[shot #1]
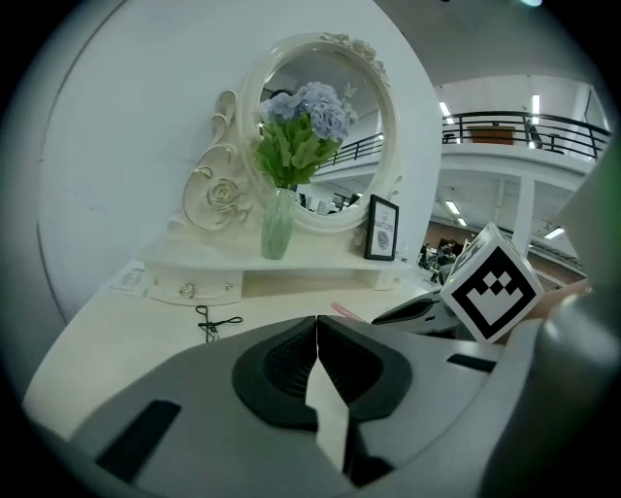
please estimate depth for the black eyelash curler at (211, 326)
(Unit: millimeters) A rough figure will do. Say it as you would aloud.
One hundred seventy-six millimetres
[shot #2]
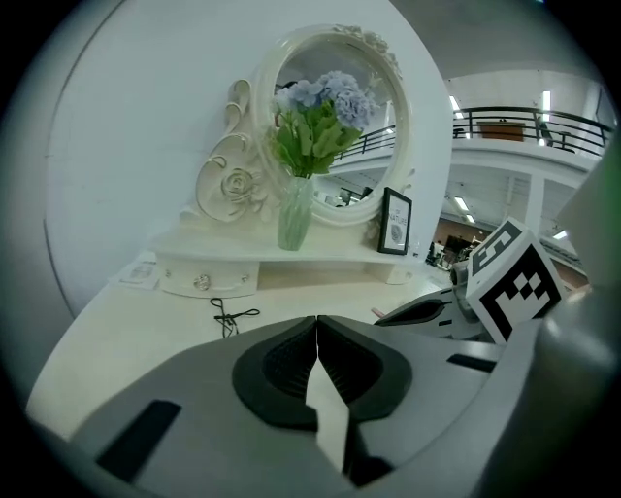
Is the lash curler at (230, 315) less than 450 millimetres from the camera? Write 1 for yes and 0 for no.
1
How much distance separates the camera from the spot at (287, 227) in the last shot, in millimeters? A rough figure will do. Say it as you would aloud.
Two hundred forty-three millimetres
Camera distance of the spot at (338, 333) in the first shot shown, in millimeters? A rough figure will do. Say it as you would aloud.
Eighty millimetres
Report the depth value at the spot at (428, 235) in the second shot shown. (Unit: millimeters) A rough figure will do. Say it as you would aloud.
Seven hundred eighty-two millimetres
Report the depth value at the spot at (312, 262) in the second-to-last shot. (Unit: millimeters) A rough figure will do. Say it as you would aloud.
Three hundred fourteen millimetres
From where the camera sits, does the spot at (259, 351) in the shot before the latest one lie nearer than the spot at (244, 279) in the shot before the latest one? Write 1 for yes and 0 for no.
1
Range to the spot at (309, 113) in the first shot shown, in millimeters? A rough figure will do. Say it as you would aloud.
One hundred fifty millimetres
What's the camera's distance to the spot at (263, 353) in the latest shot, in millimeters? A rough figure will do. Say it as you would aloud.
Fifty-five millimetres
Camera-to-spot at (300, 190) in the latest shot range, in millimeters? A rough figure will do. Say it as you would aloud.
Two hundred twenty-nine millimetres
